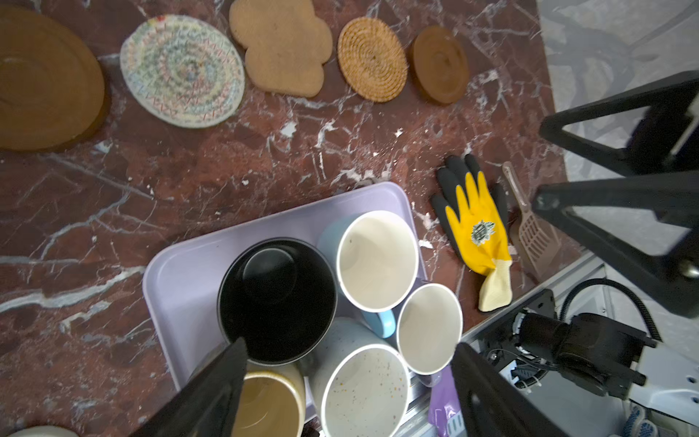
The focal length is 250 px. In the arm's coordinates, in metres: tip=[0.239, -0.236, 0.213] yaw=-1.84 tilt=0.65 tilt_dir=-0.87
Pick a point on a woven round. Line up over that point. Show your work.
Woven round: at (372, 61)
Going straight down, the gripper lands at: (276, 277)
Error right in the picture ≈ 0.125 m
Error up in the picture ≈ 0.265 m
Picture right, in the arm's axes = (cos(yaw), sin(yaw)) = (cos(-1.84), sin(-1.84)) = (-0.266, -0.964)
Picture up, in the arm's axes = (-sin(yaw), cos(yaw)) = (0.964, -0.266)
Move = error right × picture right + error up × picture up = 0.125 × (-0.266, -0.964) + 0.265 × (0.964, -0.266) = (0.222, -0.191) m
Goal = tip + move = (0.239, -0.236) + (0.222, -0.191) = (0.461, -0.427) m
Length of the move = √(0.222² + (-0.191)²) = 0.293 m
Already lined up (within 0.02 m)? 0.293 ≥ 0.02, so no
